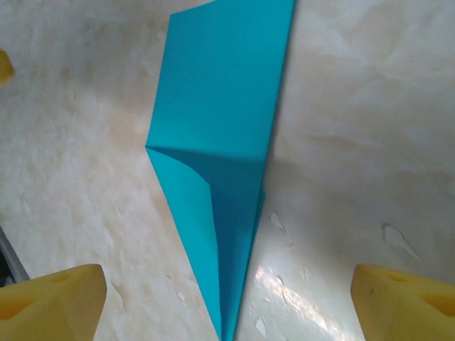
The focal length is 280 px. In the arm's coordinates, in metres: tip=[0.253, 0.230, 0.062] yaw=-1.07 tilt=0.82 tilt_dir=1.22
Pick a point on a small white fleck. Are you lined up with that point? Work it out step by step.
Small white fleck: at (259, 325)
Where the gripper would land, going straight down: (290, 257)
Error right in the picture ≈ -0.018 m
Error up in the picture ≈ -0.036 m
Picture right, in the arm's axes = (cos(yaw), sin(yaw)) = (cos(-1.07), sin(-1.07)) = (0.480, -0.877)
Picture up, in the arm's axes = (-sin(yaw), cos(yaw)) = (0.877, 0.480)
Move = error right × picture right + error up × picture up = -0.018 × (0.480, -0.877) + (-0.036) × (0.877, 0.480) = (-0.040, -0.001) m
New position = tip + move = (0.253, 0.230) + (-0.040, -0.001) = (0.213, 0.229) m
Distance to move = √((-0.040)² + (-0.001)²) = 0.040 m
Lined up (within 0.02 m)? 0.040 ≥ 0.02, so no
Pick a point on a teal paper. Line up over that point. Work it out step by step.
Teal paper: at (223, 60)
Where the gripper would land, going straight down: (290, 257)
Error right in the picture ≈ -0.036 m
Error up in the picture ≈ 0.111 m
Picture right, in the arm's axes = (cos(yaw), sin(yaw)) = (cos(-1.07), sin(-1.07)) = (0.480, -0.877)
Picture up, in the arm's axes = (-sin(yaw), cos(yaw)) = (0.877, 0.480)
Move = error right × picture right + error up × picture up = -0.036 × (0.480, -0.877) + 0.111 × (0.877, 0.480) = (0.080, 0.085) m
New position = tip + move = (0.253, 0.230) + (0.080, 0.085) = (0.333, 0.315) m
Distance to move = √(0.080² + 0.085²) = 0.117 m
Already lined up (within 0.02 m)? 0.117 ≥ 0.02, so no
